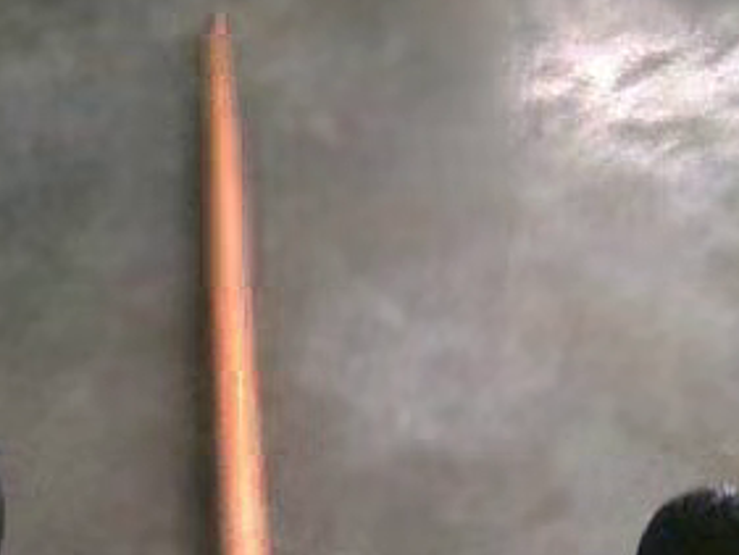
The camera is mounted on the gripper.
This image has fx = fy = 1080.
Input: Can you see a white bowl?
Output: no
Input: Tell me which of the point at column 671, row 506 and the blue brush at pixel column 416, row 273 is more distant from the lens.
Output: blue brush not found
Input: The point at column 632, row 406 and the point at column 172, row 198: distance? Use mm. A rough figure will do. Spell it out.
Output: ninety-nine millimetres
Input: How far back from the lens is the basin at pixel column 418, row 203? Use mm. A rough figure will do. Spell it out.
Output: no basin in this image
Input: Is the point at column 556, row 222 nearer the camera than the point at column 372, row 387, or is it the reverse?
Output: the point at column 372, row 387
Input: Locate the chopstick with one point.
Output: column 235, row 493
